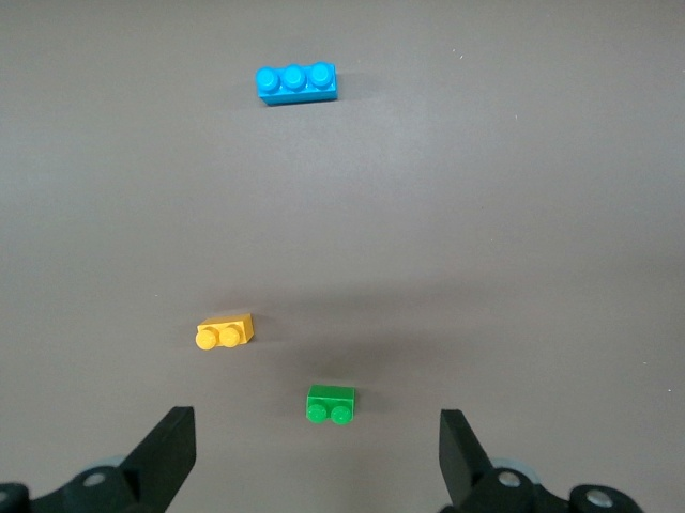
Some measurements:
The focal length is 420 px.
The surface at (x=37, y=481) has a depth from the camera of 621 millimeters.
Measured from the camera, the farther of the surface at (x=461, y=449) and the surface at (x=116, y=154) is the surface at (x=116, y=154).
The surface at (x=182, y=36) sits 523 millimeters from the camera.
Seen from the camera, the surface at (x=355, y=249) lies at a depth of 554 millimeters.
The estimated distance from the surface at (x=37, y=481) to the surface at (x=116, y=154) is 506 millimeters.
